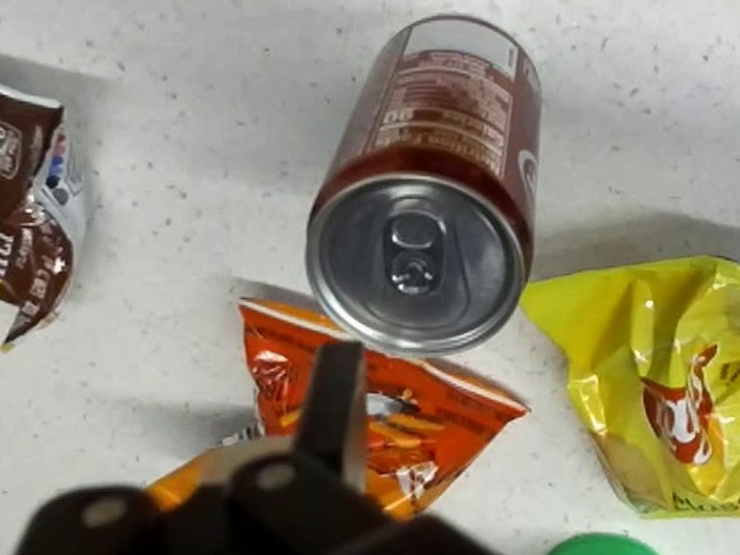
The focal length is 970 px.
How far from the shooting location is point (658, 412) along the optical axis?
322 mm

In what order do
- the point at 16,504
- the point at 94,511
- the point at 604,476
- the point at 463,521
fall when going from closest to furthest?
the point at 94,511 < the point at 604,476 < the point at 463,521 < the point at 16,504

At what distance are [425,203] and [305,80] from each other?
11.7cm

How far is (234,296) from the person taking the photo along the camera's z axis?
385mm

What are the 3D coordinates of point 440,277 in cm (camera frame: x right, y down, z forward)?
(1.7, 0.0, 23.6)

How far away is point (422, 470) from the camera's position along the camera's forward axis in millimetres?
361

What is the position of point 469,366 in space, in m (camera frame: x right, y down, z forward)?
(0.040, 0.035, 0.386)

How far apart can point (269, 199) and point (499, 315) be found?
0.140 metres

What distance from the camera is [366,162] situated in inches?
9.02

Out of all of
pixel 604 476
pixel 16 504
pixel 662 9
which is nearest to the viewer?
pixel 662 9

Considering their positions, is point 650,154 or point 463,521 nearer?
point 650,154

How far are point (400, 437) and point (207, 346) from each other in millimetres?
95

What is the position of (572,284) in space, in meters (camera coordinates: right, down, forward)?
(0.067, 0.002, 0.316)

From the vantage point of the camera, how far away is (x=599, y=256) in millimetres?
346

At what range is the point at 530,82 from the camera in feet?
0.947

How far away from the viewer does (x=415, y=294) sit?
0.785 ft

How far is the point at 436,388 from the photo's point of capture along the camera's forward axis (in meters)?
0.371

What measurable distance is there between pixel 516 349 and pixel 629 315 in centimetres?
7.0

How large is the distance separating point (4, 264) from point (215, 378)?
0.102 meters

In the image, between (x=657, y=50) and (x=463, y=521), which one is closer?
(x=657, y=50)

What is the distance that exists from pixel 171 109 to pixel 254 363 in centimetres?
9.5

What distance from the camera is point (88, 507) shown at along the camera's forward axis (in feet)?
0.362

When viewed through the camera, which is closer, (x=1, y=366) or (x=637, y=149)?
(x=637, y=149)
